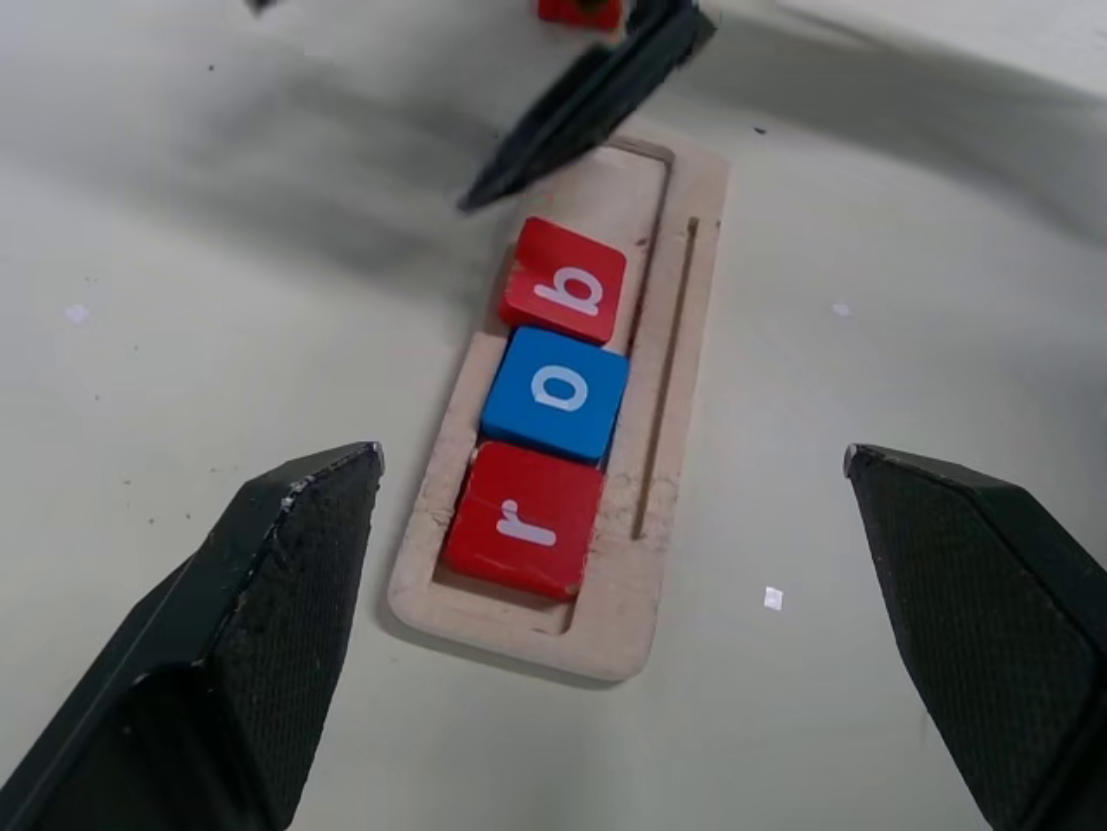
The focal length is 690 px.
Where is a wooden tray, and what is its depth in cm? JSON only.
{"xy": [647, 194], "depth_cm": 21.4}
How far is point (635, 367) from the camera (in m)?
0.182
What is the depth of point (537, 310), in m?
0.181
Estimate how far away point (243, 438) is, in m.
0.163
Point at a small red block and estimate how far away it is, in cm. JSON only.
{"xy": [521, 535], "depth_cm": 15.3}
